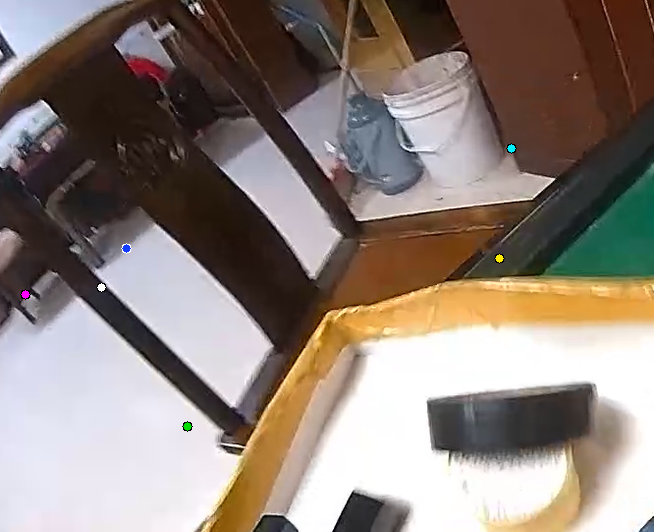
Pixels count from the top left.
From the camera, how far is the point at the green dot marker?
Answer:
1.83 metres
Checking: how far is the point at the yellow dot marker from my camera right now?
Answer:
0.30 metres
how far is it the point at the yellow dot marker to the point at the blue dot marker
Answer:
3.39 metres
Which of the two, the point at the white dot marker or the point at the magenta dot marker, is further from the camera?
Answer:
the point at the magenta dot marker
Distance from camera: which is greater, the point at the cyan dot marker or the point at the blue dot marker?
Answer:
the point at the blue dot marker
